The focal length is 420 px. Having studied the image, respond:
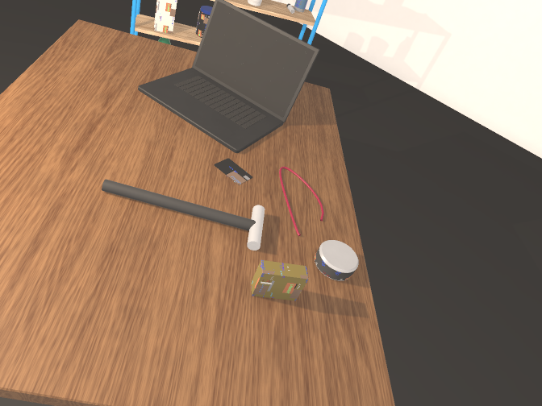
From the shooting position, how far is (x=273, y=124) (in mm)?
1209

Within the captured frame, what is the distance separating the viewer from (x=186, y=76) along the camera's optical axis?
4.150 ft

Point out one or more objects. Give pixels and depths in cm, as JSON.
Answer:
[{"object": "can", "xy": [336, 260], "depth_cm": 84.7}, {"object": "hammer", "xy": [194, 210], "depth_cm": 84.9}, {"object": "laptop", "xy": [237, 78], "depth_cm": 126.4}, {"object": "card", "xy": [233, 171], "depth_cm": 101.4}]

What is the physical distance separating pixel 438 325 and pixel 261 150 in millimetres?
1153

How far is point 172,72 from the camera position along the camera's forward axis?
1.286 m

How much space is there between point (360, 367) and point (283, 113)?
75.0 cm

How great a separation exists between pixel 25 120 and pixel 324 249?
2.394 ft

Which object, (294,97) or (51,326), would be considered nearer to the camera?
(51,326)

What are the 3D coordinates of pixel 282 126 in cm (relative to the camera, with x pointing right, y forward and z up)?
(3.4, 123.8, 22.4)

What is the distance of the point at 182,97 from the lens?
117.0cm

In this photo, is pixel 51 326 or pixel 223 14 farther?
pixel 223 14

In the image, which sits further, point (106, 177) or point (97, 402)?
point (106, 177)

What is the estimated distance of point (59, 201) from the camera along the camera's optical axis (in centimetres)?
78.5

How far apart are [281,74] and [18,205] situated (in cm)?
76.9

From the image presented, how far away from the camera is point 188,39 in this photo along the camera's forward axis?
6.584 feet

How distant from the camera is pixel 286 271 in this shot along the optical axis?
0.739 metres

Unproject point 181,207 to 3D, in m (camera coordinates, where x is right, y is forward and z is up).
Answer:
(-0.184, 0.845, -0.009)

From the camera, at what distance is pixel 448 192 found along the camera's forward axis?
8.405 feet
